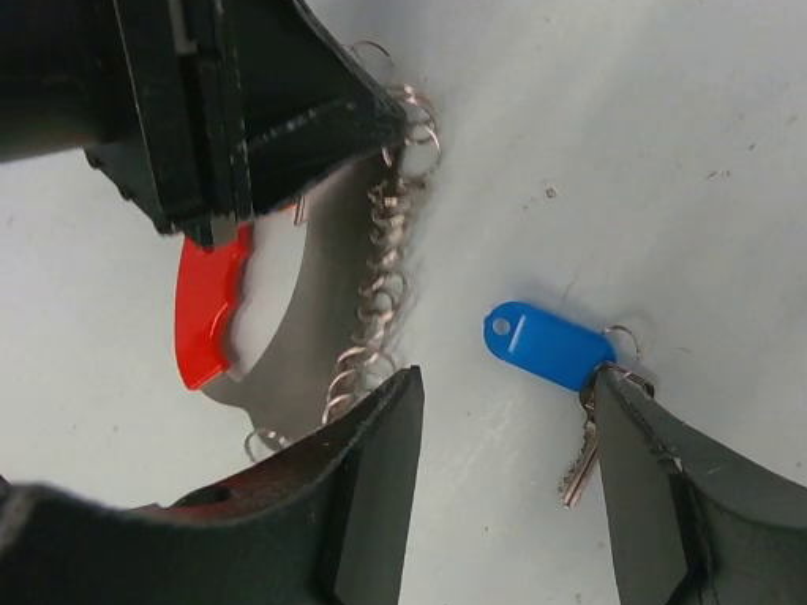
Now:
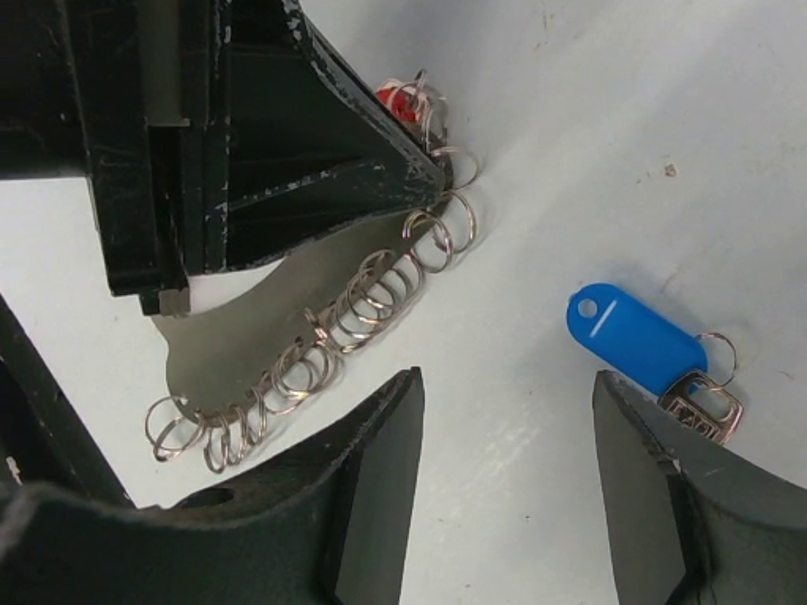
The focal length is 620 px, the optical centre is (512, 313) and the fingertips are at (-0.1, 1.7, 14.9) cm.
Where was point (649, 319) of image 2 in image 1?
[558, 326]
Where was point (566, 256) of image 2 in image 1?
[476, 286]
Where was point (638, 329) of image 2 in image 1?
[550, 336]
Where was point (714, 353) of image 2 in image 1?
[619, 343]
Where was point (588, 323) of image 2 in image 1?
[504, 339]
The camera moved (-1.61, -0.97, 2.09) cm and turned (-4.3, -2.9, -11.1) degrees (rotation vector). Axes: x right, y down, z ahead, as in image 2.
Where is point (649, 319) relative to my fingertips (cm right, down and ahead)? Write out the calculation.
Same point in image 1: (558, 326)
Lens distortion: small
Corrected for the turn = (558, 326) rotated by (4.3, 2.9, 11.1) degrees = (591, 291)
Shift in x = 591 − 649 = -58 px
Pixels from centre = 591 − 512 = 79 px
Depth = (focal length × move right − pixels from centre × move ahead) ÷ shift = (620 × (-1.61) − 79 × 2.09) ÷ (-58) = (-998.2 − 165.11) ÷ (-58) = -1163.31 ÷ (-58) = 20.1 cm
Right of the camera = (x − centre x) × depth ÷ focal length = (649 − 512) × 20.1 ÷ 620 = 4.4 cm
Down from the camera = (y − centre y) × depth ÷ focal length = (319 − 313) × 20.1 ÷ 620 = 0.2 cm
From the fingertips = (right, down, depth) − fingertips = (4.4, 0.2, 20.1) − (-0.1, 1.7, 14.9) = (4.5, -1.5, 5.2) cm
Between the fingers? no
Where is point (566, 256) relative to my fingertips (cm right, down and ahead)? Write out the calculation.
Same point in image 1: (476, 286)
Lens distortion: small
Corrected for the turn = (476, 286) rotated by (4.3, 2.9, 11.1) degrees = (518, 236)
Shift in x = 518 − 566 = -48 px
Pixels from centre = 518 − 512 = 6 px
Depth = (focal length × move right − pixels from centre × move ahead) ÷ shift = (620 × (-1.61) − 6 × 2.09) ÷ (-48) = (-998.2 − 12.54) ÷ (-48) = -1010.74 ÷ (-48) = 21.1 cm
Right of the camera = (x − centre x) × depth ÷ focal length = (566 − 512) × 21.1 ÷ 620 = 1.8 cm
Down from the camera = (y − centre y) × depth ÷ focal length = (256 − 313) × 21.1 ÷ 620 = -1.9 cm
From the fingertips = (right, down, depth) − fingertips = (1.8, -1.9, 21.1) − (-0.1, 1.7, 14.9) = (1.9, -3.6, 6.2) cm
Between the fingers? no
